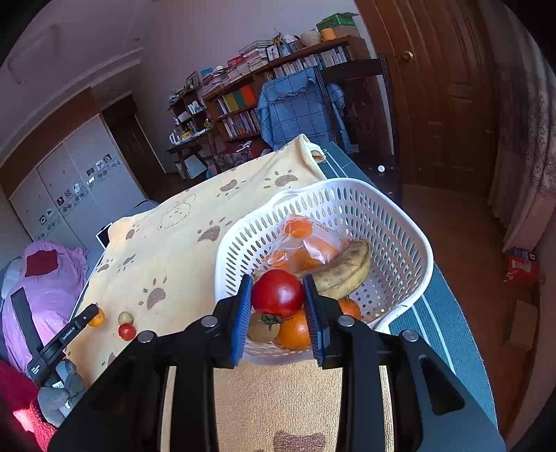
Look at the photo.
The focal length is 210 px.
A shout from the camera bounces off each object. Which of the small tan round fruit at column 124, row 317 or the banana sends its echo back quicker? the banana
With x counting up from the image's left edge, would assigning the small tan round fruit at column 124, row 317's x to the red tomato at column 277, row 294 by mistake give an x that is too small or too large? too small
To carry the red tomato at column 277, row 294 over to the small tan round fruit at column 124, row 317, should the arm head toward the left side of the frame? yes
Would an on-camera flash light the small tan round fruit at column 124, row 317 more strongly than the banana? no
